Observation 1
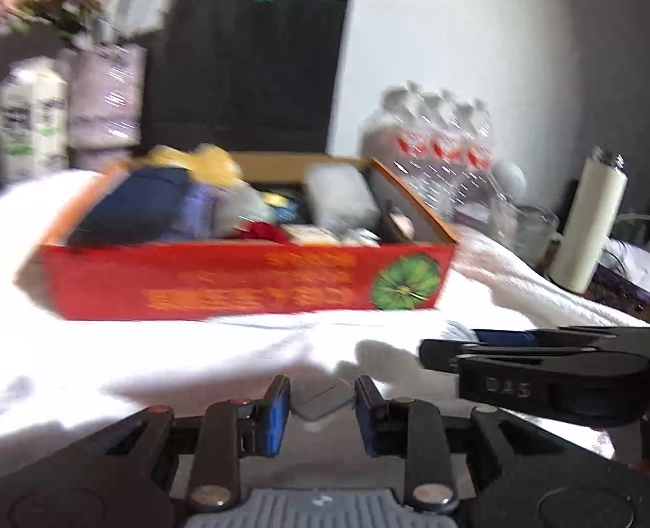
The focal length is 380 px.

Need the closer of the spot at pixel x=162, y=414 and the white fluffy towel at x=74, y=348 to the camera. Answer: spot at pixel x=162, y=414
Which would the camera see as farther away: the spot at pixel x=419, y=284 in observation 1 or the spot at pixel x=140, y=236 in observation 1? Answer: spot at pixel x=419, y=284 in observation 1
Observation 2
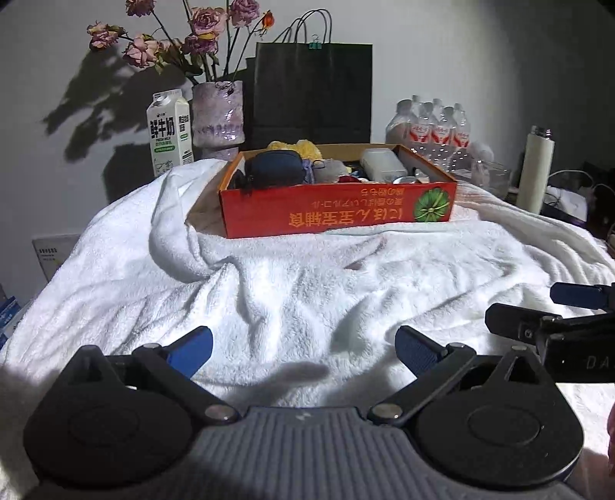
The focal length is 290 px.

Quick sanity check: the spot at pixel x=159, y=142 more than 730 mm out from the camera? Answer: no
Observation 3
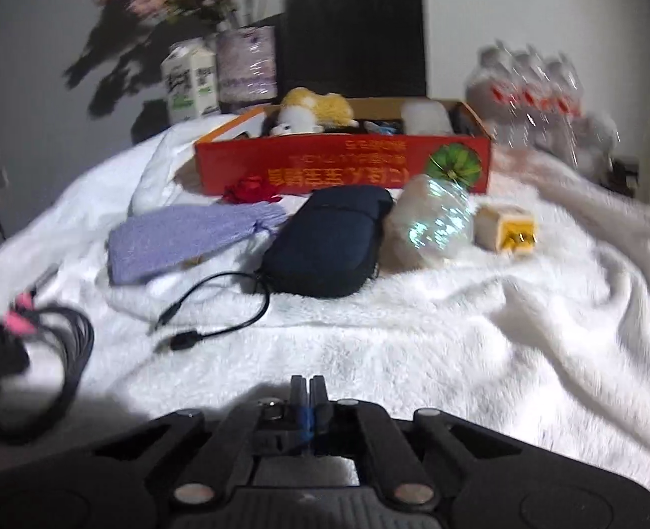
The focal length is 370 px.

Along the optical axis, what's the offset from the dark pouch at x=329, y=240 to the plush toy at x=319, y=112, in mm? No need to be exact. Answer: 256
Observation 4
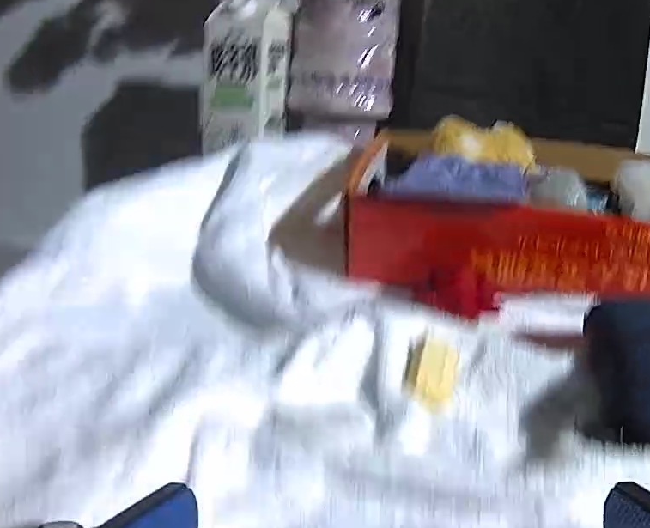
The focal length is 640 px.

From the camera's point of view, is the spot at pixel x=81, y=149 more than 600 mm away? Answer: yes
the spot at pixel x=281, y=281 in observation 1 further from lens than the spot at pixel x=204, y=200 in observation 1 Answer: no
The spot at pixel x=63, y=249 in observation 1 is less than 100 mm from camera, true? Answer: no
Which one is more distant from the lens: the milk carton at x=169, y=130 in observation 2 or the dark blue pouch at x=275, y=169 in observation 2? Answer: milk carton
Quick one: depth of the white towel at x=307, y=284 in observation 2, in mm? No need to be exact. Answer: 255
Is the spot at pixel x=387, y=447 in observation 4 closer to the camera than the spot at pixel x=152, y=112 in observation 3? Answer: yes
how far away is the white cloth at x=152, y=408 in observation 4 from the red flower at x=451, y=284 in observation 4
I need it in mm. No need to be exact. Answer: 199
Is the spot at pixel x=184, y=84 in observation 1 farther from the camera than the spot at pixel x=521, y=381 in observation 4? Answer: yes
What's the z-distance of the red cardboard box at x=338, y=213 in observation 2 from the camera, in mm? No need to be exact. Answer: 360
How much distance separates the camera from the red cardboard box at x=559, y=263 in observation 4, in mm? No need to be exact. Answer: 415
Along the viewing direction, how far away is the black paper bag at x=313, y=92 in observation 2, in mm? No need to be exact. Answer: 525
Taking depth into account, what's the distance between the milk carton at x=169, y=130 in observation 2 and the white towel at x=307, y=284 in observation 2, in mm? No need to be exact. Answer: 454
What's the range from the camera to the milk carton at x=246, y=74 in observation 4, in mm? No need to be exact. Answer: 649
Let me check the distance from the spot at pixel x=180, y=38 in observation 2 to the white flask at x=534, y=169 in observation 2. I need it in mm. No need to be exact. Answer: 865
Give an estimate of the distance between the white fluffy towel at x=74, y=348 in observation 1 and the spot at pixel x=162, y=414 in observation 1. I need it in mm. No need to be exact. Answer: 199
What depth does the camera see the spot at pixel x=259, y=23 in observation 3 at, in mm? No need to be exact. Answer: 651
